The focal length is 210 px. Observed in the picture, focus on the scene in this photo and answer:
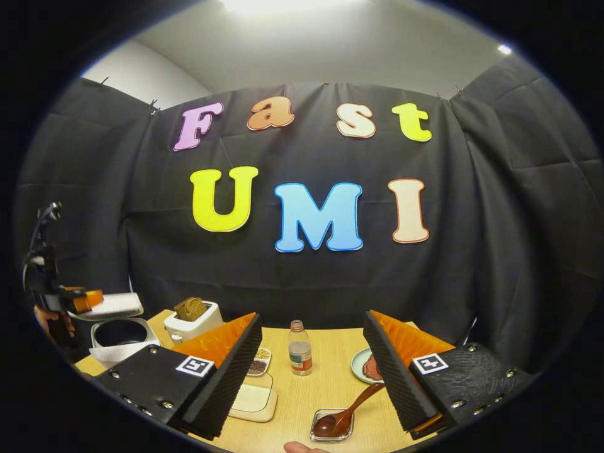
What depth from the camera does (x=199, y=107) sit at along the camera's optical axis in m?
0.934

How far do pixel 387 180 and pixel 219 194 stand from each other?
2.591ft

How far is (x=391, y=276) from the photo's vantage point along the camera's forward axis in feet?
2.702

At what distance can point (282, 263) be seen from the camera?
2.846 ft

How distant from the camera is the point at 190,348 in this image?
0.082 metres

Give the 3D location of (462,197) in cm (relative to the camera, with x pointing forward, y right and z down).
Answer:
(76.0, 78.5, -16.7)

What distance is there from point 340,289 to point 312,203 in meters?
0.442

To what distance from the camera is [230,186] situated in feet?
2.967

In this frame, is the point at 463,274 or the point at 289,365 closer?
the point at 289,365

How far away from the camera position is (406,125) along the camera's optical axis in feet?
2.898

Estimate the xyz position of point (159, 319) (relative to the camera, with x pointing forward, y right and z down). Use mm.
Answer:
(705, -705, 505)

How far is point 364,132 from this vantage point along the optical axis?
35.39 inches

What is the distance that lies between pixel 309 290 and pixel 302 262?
0.495ft

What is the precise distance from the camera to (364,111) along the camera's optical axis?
920 millimetres

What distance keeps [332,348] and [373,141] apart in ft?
3.456

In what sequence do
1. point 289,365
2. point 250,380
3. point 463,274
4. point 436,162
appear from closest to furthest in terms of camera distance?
point 250,380
point 289,365
point 463,274
point 436,162

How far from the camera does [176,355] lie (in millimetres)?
65

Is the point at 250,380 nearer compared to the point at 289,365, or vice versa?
the point at 250,380

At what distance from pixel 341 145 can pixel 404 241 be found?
587 mm

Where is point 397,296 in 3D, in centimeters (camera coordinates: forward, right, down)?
(81.4, 43.7, 36.4)

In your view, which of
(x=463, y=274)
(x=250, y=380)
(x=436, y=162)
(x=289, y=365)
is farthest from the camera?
(x=436, y=162)

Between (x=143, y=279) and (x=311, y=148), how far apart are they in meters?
1.178
